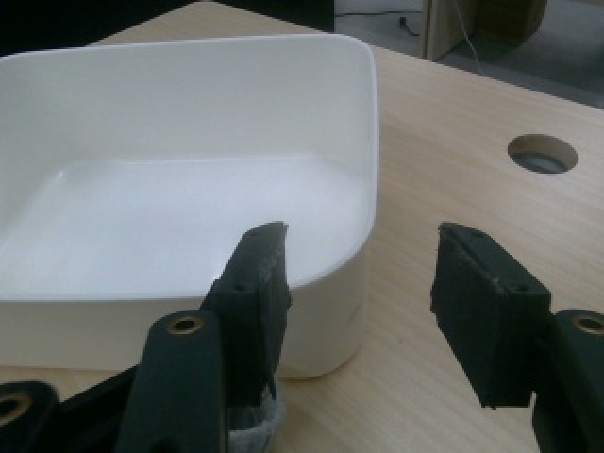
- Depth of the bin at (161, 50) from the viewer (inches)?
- 11.5 inches
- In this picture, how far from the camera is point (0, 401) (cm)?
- 5.6 centimetres
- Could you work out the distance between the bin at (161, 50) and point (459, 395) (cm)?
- 28.6 centimetres
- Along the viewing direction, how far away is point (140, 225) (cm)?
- 30.5 centimetres
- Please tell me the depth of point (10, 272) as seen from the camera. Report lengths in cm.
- 29.0 centimetres
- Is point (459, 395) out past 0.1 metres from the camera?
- yes
